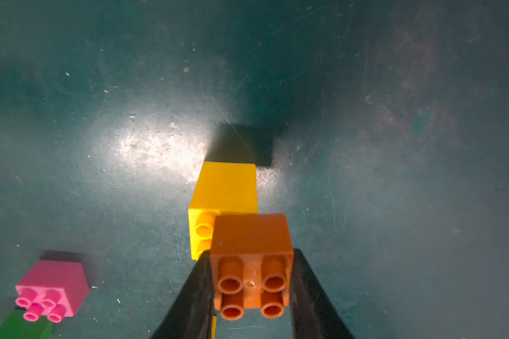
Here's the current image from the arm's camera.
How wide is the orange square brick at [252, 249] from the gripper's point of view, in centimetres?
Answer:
Around 3.0 centimetres, I'd say.
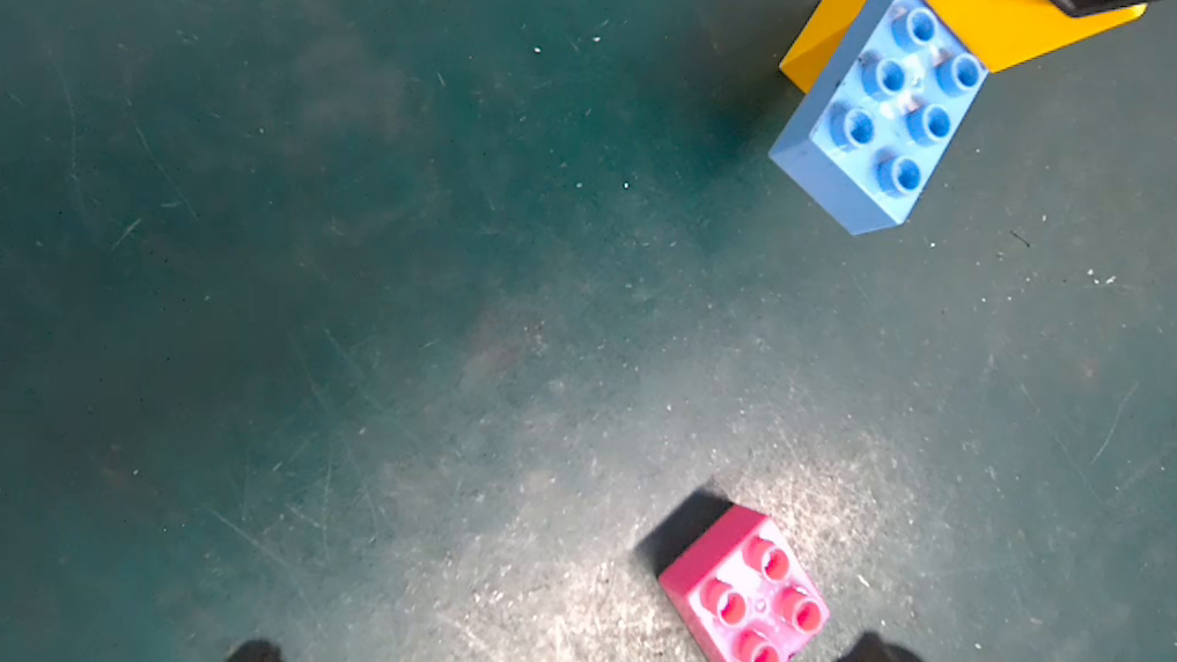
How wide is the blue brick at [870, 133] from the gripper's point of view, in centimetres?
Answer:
Around 3.3 centimetres, I'd say.
